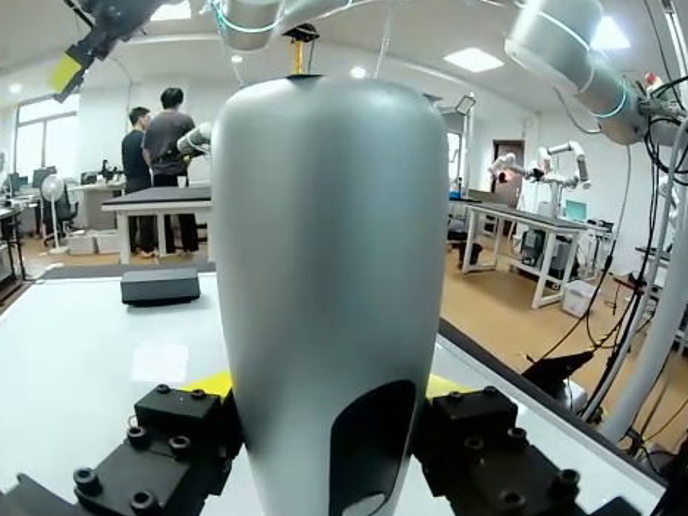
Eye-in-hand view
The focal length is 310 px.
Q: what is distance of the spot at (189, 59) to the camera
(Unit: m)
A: 3.23 m
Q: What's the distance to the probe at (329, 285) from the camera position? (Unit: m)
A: 0.06 m
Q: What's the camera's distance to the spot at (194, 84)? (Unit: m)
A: 3.92 m
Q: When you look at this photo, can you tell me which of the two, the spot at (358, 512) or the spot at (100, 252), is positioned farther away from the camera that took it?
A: the spot at (100, 252)
